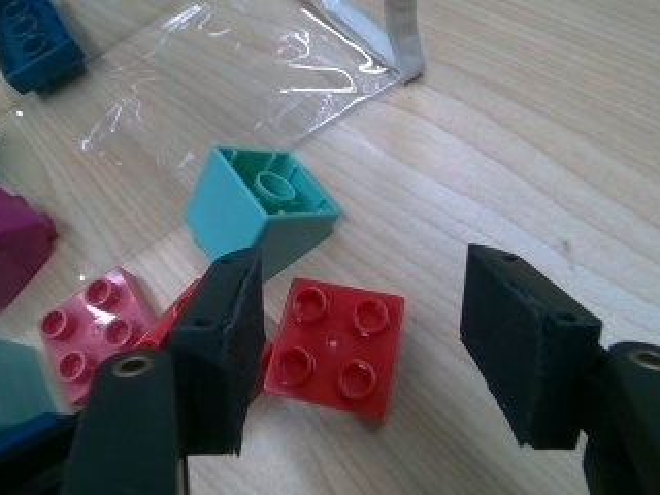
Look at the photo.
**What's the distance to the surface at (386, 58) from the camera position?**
16.8 centimeters

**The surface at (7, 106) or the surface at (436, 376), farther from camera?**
The surface at (7, 106)

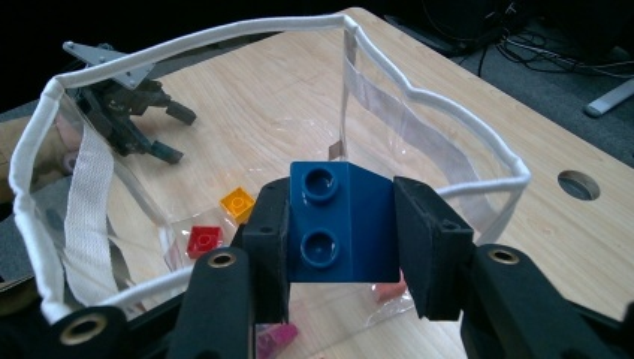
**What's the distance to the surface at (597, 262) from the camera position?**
35.6 centimeters

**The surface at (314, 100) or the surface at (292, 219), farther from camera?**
The surface at (314, 100)

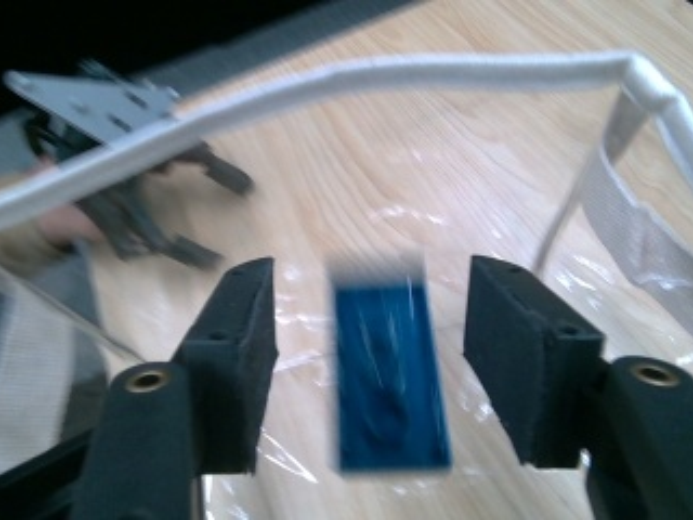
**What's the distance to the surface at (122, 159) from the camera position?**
14.7 centimeters

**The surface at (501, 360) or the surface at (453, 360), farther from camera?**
The surface at (453, 360)

